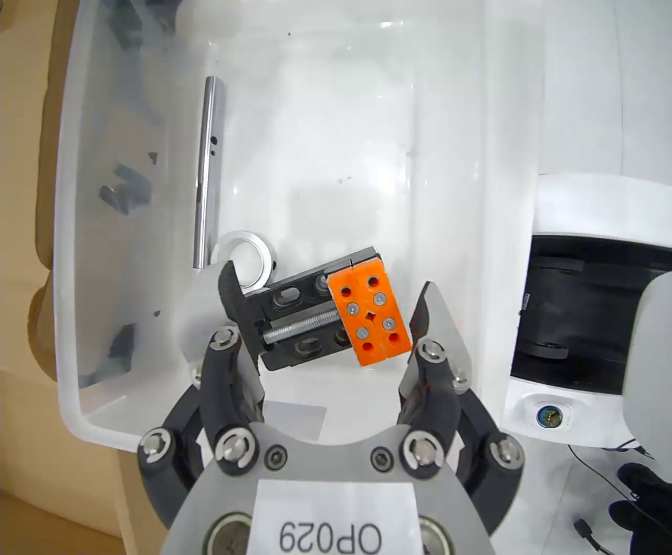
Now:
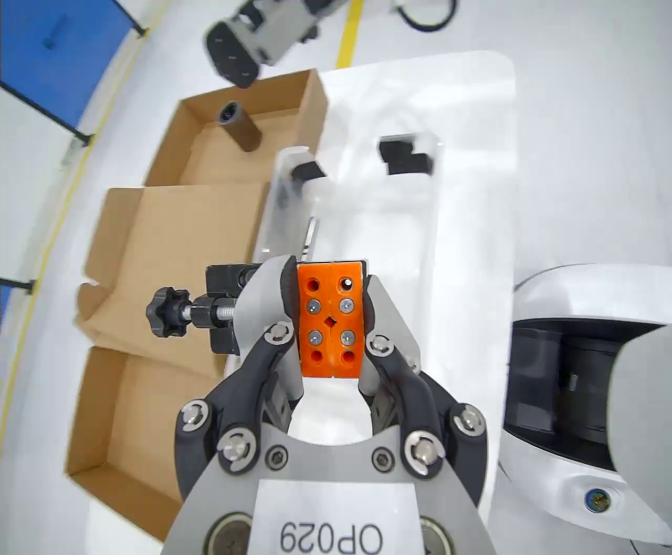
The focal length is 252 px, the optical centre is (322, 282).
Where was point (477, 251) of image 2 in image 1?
[489, 133]
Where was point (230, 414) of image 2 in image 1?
on the gripper
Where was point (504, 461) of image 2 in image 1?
hidden
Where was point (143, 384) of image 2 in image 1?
[0, 378]
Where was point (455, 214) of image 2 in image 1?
[456, 68]
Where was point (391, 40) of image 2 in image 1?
out of view
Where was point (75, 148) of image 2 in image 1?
out of view
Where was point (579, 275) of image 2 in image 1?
[552, 186]
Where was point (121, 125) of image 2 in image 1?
out of view
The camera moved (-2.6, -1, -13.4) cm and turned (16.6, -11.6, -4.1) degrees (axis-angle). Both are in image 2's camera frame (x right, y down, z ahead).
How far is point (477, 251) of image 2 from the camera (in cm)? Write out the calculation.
Same point in image 1: (489, 133)
Lens distortion: too large to triangulate
Estimated depth ~ 30.7 cm
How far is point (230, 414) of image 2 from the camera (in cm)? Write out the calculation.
Same point in image 1: it moves with the camera, so can't triangulate
Estimated depth ~ 6.9 cm
